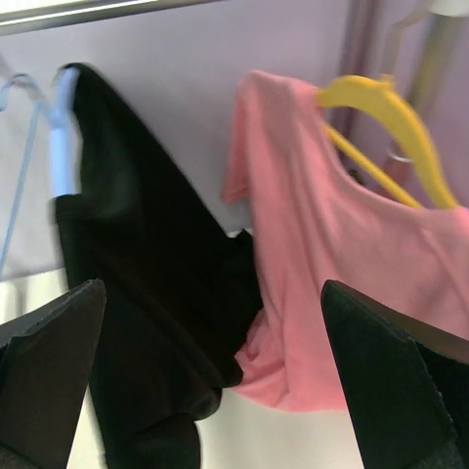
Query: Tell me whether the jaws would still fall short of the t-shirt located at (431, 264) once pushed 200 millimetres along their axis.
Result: no
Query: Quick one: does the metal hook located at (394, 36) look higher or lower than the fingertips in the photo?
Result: higher
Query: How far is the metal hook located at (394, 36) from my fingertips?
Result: approx. 38.5 centimetres
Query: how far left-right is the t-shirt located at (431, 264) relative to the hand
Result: right: 14.4 centimetres
